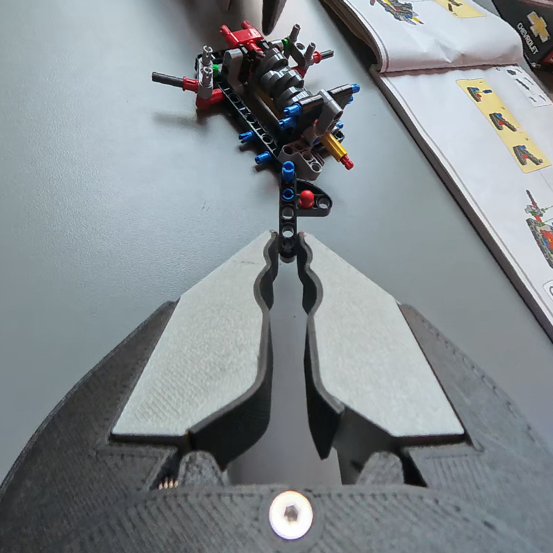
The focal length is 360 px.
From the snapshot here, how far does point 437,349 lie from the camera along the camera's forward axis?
8.1cm

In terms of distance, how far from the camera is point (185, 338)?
8.5cm

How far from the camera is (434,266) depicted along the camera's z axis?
21.3 cm

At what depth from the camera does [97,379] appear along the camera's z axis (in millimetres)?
76

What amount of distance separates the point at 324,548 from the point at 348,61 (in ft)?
1.012

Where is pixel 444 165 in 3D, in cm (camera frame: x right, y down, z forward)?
(11.8, -7.8, 24.4)

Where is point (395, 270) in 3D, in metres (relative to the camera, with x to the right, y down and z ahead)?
(0.070, -0.004, 0.204)

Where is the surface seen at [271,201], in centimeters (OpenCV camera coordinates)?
(-0.2, -4.3, 19.9)

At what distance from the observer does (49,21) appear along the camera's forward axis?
8.12 inches

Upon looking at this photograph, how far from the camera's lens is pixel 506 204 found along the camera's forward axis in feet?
0.818

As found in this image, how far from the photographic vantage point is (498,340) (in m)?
0.204

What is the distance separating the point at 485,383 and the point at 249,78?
208 millimetres

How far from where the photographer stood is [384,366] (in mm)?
78

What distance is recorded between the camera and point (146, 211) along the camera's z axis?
0.176m
